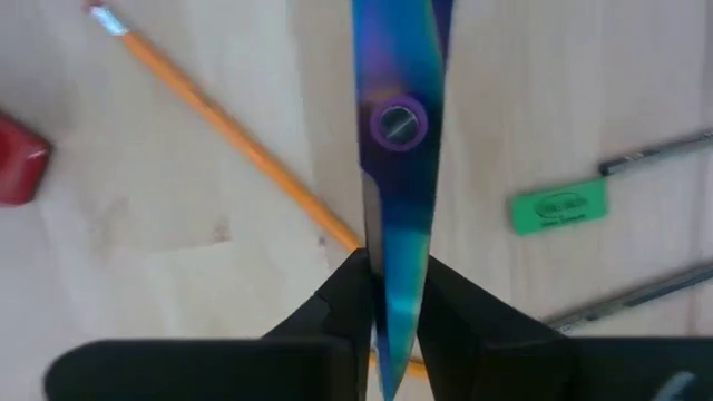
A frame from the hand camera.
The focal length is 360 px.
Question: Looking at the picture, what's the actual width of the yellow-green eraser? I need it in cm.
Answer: 1.8

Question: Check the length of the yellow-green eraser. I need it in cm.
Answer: 4.8

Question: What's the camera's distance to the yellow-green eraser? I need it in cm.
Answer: 16.9

